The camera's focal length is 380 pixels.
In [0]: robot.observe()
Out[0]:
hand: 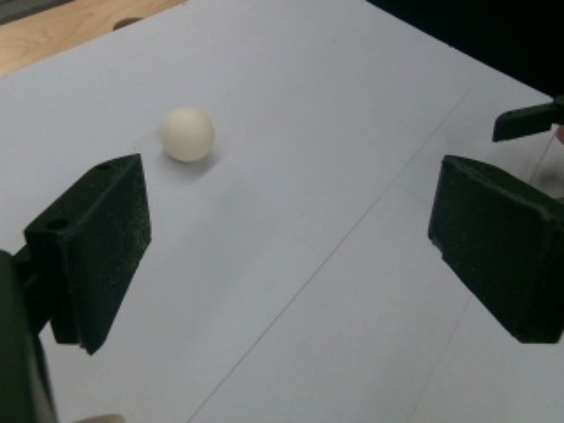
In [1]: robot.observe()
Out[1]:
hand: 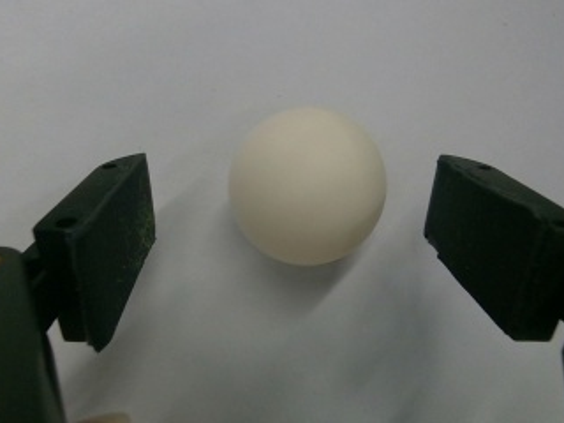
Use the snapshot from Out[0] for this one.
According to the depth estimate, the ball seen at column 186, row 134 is 27 centimetres from the camera.
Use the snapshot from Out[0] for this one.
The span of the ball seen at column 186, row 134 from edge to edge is 4 centimetres.
